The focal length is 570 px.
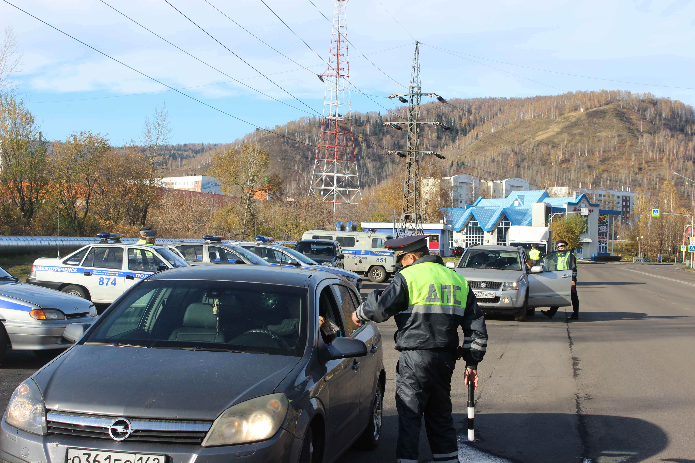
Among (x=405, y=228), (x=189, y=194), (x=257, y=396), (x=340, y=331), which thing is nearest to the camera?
(x=257, y=396)

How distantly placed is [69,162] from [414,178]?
1897 cm

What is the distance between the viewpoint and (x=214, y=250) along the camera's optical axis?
15328 millimetres

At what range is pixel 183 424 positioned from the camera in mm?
2834

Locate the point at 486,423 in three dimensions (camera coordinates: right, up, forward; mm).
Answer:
(1416, -1964, 5773)

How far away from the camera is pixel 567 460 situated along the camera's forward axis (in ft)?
15.6

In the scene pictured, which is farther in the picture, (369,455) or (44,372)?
(369,455)

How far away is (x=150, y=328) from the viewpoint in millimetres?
3869

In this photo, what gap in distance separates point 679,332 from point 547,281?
118 inches

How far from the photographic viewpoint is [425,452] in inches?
195

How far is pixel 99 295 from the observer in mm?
12336

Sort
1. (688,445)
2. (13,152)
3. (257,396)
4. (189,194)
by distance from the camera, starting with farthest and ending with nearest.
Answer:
(189,194), (13,152), (688,445), (257,396)

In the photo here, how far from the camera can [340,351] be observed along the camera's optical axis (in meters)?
3.70

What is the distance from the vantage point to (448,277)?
4105 millimetres

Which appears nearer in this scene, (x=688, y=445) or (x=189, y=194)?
(x=688, y=445)

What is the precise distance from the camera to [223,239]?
79.2 ft

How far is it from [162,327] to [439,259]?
206 centimetres

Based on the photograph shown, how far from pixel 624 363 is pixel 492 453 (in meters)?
5.17

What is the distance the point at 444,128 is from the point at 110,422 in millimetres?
36436

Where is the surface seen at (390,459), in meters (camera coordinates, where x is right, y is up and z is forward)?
(0.36, -1.90, 4.72)

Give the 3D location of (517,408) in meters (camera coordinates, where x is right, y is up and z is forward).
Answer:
(1.90, -1.99, 6.34)

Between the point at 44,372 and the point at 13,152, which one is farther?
the point at 13,152

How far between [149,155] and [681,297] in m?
30.2
